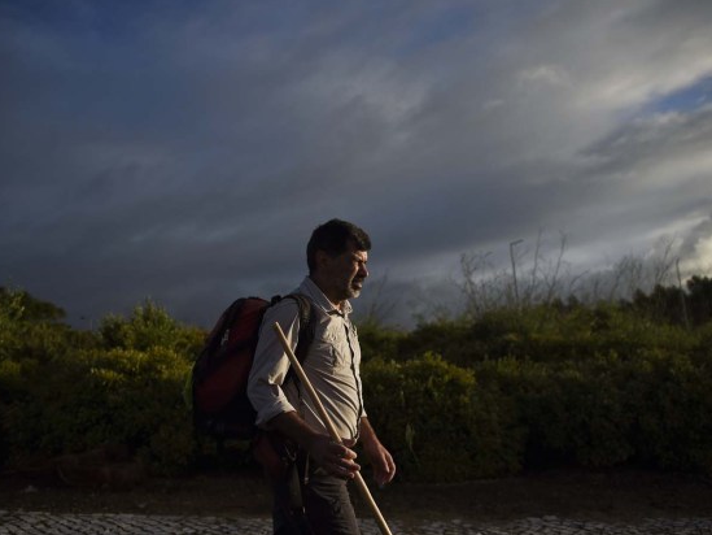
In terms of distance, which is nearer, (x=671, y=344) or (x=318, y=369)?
(x=318, y=369)

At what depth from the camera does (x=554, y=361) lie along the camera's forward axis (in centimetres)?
1092

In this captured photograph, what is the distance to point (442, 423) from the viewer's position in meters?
8.30

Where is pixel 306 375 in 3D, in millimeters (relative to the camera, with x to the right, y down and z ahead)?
(-197, 433, 3303)

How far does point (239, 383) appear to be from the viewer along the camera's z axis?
10.6 ft

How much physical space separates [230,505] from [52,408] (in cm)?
248

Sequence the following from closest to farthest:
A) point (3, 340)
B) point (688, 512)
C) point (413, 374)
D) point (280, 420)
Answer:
point (280, 420)
point (688, 512)
point (413, 374)
point (3, 340)

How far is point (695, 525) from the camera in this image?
6865mm

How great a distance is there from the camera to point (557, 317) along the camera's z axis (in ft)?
44.0

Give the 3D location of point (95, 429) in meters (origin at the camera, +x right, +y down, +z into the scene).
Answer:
(-2.72, 1.68, 8.58)

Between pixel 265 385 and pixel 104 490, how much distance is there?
5579mm

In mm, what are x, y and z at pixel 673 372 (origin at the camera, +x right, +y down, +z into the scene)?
(3315, 1090, 8691)

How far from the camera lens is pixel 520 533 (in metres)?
6.58

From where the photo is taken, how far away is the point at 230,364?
325 centimetres

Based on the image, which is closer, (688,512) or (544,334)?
(688,512)

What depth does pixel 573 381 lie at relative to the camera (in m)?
8.84

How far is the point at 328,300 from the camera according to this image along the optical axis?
3.45 metres

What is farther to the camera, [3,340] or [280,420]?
[3,340]

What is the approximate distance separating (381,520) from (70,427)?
20.7 ft

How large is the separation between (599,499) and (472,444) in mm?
1277

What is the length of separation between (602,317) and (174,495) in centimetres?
893

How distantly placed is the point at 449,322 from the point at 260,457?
10.3m

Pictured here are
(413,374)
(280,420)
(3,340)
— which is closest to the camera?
(280,420)
